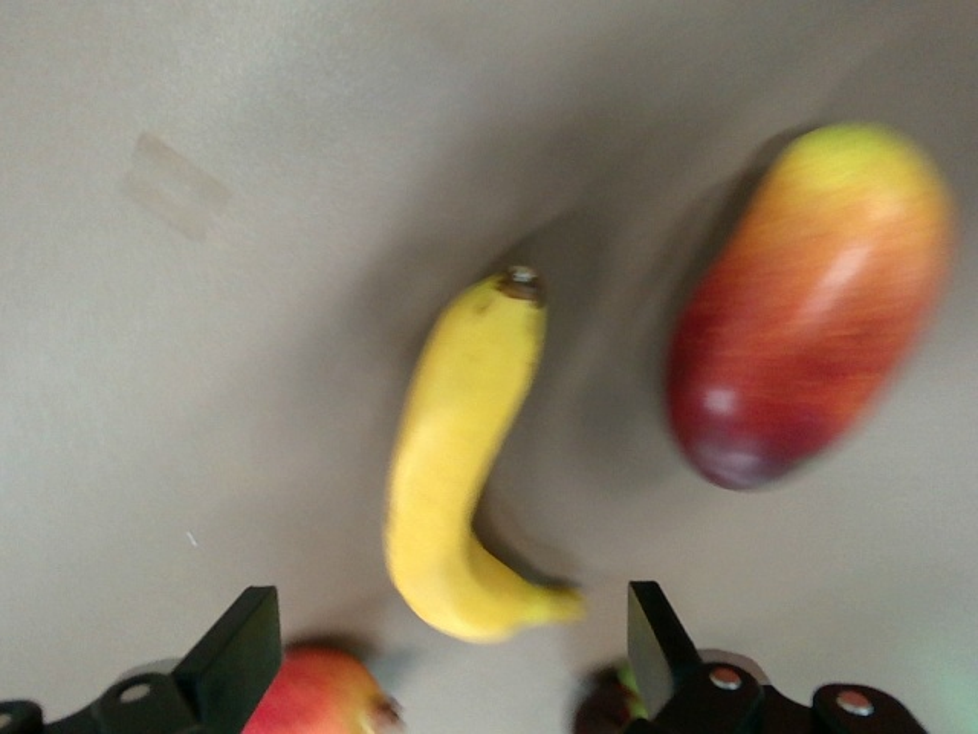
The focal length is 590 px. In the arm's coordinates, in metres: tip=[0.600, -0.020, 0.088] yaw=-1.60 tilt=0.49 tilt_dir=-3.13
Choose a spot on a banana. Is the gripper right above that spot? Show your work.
Banana: pixel (457, 468)
Where the gripper would land: (460, 450)
Offset right in the picture ≈ -0.002 m
Offset up in the picture ≈ -0.009 m
Picture right, in the arm's axes = (cos(yaw), sin(yaw)) = (cos(-1.60), sin(-1.60)) = (-0.029, -1.000)
Picture up, in the arm's axes = (-sin(yaw), cos(yaw)) = (1.000, -0.029)
Move = offset right · picture right + offset up · picture up = -0.002 · (-0.029, -1.000) + (-0.009) · (1.000, -0.029) = (-0.009, 0.002) m
Goal = tip + move = (0.600, -0.020) + (-0.009, 0.002) = (0.591, -0.018) m
Distance to move = √((-0.009)² + 0.002²) = 0.009 m
Lined up (within 0.02 m)? 0.009 < 0.02, so yes
